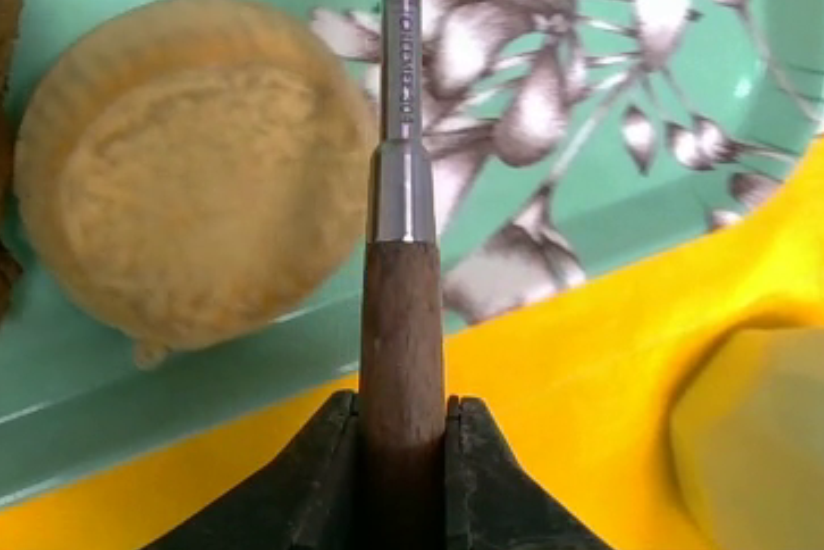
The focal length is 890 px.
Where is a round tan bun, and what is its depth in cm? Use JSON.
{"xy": [198, 171], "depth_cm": 15.1}
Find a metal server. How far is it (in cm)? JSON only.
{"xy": [402, 330], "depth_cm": 12.2}
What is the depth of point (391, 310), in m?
0.12
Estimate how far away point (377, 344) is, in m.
0.12
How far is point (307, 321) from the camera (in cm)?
20.6
